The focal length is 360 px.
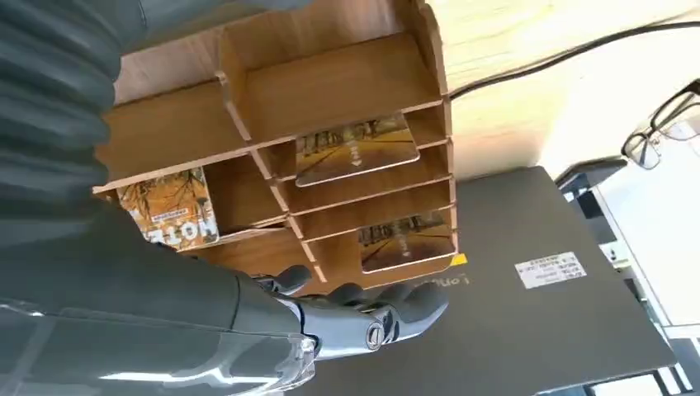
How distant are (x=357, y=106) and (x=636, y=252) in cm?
58.3

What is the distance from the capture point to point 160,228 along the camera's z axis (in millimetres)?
213

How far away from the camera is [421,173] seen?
0.215m

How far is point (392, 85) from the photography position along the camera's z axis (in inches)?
7.32

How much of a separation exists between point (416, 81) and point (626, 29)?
208 millimetres

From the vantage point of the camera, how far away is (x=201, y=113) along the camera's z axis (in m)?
0.200

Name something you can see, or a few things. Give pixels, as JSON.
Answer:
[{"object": "rack", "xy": [281, 140]}]

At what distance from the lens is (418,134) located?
7.88 inches

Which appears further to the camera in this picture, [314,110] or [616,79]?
[616,79]

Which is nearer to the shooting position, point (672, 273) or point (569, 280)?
point (569, 280)

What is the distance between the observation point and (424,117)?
8.07 inches

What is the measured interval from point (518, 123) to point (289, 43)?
0.271 meters

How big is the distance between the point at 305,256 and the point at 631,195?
0.518m

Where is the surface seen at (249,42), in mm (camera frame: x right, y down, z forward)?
(-56, -88, 197)

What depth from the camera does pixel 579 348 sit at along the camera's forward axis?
32.8 cm

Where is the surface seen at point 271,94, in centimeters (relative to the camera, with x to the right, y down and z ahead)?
(-4.4, -5.9, 19.6)

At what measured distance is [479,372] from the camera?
0.330m

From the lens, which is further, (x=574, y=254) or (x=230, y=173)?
(x=574, y=254)
